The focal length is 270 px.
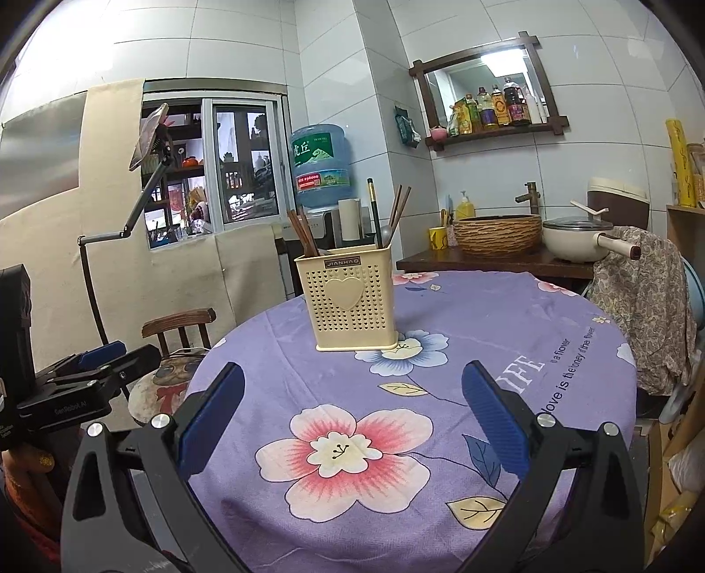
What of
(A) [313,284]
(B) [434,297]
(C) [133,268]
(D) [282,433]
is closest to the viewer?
(D) [282,433]

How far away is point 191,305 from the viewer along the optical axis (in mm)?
1012

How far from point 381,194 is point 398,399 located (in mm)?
1050

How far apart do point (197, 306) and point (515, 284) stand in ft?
3.794

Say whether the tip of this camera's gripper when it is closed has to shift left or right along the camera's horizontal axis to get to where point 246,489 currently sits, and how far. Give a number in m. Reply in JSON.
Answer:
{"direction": "left", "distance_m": 0.095}

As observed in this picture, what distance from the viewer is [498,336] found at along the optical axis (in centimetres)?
37.0

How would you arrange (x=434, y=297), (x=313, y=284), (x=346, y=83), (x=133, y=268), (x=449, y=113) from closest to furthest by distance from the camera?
1. (x=313, y=284)
2. (x=434, y=297)
3. (x=133, y=268)
4. (x=346, y=83)
5. (x=449, y=113)

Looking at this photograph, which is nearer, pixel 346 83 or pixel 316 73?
pixel 346 83

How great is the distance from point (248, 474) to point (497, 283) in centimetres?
65.0

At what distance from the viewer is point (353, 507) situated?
156mm

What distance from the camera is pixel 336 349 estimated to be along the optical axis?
43.2 cm

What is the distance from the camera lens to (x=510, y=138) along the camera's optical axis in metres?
1.018

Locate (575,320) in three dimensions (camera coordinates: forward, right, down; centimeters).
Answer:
(34.9, 38.7, 6.3)

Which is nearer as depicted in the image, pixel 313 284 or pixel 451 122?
pixel 313 284

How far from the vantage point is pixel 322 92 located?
1.226 meters

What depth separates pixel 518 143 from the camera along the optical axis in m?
0.997

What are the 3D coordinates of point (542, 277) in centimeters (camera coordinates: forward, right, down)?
(74.9, 64.1, -2.2)

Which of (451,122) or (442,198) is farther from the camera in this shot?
(442,198)

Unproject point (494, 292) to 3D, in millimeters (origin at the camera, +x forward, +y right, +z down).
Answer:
(555, 321, 18)

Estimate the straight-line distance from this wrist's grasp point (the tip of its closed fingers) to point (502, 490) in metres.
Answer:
0.164

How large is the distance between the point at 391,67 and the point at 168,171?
4.094ft

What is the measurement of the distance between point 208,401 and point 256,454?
0.655 feet

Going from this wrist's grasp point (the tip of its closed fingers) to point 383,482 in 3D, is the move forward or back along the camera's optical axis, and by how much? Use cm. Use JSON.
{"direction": "forward", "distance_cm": 4.7}

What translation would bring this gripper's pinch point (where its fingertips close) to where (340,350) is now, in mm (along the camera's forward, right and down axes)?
(301, -20, 70)

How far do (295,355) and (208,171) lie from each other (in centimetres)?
104.1

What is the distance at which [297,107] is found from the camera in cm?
130.2

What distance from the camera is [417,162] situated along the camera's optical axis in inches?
49.63
